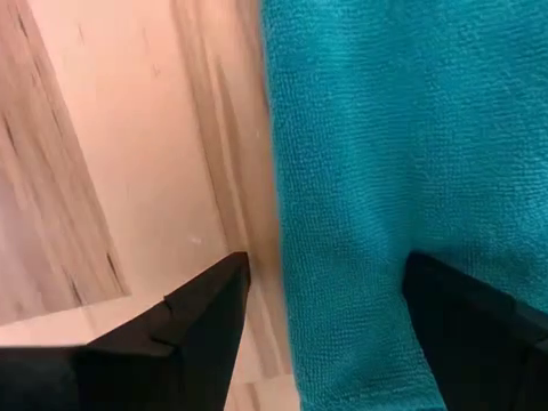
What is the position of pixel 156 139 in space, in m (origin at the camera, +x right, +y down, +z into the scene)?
(-0.030, -0.017, 0.098)

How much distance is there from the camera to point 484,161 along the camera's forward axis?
8.9 cm

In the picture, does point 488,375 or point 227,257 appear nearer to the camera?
point 488,375

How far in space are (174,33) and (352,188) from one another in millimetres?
59

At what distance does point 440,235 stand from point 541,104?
4.0cm

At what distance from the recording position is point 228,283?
0.270ft

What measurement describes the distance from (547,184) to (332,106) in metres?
0.057

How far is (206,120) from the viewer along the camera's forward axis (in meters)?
0.097

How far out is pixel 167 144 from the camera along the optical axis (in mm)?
98

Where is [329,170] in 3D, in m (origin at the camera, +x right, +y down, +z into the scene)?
(0.014, -0.009, 0.092)

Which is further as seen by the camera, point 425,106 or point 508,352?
point 425,106

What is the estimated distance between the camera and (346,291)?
0.100 m

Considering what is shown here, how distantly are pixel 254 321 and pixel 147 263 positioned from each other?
0.034 m

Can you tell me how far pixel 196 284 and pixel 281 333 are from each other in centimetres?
3.9

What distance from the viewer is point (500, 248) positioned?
0.303 ft

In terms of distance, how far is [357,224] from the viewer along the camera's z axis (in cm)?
9.5

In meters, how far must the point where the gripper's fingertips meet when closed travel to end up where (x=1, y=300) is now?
0.095

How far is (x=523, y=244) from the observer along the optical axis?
0.091 metres

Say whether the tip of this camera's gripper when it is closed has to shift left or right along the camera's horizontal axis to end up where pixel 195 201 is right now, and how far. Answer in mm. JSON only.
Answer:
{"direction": "left", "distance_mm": 38}

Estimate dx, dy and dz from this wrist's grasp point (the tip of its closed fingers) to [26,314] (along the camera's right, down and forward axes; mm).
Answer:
(-88, 12, 1)

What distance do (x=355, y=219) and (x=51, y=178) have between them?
81mm

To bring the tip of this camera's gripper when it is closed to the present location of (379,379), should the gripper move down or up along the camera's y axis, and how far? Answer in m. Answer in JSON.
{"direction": "down", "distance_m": 0.032}

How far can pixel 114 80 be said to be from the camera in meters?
0.096

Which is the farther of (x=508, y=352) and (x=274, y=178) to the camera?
(x=274, y=178)

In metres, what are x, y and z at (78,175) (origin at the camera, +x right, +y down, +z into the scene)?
(-0.052, -0.008, 0.101)
